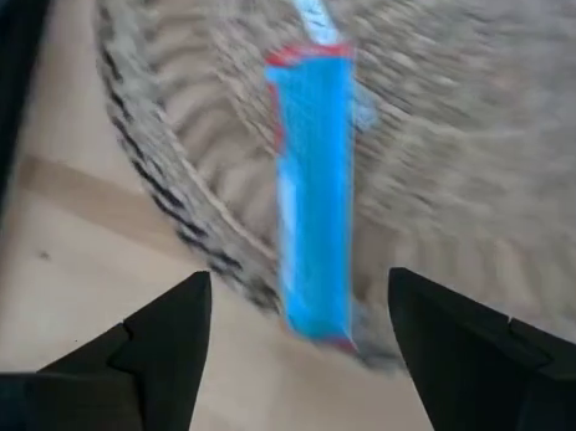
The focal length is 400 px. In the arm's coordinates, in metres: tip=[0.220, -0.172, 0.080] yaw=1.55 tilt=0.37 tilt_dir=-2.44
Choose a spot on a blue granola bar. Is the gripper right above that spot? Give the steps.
Blue granola bar: at (314, 188)
Where the gripper would land: (321, 246)
Error right in the image ~ -0.003 m
Error up in the image ~ 0.024 m
Image right, in the arm's axes = (cos(yaw), sin(yaw)) = (cos(1.55), sin(1.55)) = (0.021, 1.000)
Image up, in the arm's axes = (-sin(yaw), cos(yaw)) = (-1.000, 0.021)
Move = error right * image right + error up * image up = -0.003 * (0.021, 1.000) + 0.024 * (-1.000, 0.021) = (-0.024, -0.002) m
New position = tip + move = (0.220, -0.172) + (-0.024, -0.002) = (0.196, -0.174) m
Length of the move = sqrt((-0.024)**2 + (-0.002)**2) = 0.024 m
Lined up (within 0.02 m)? 0.024 >= 0.02, so no
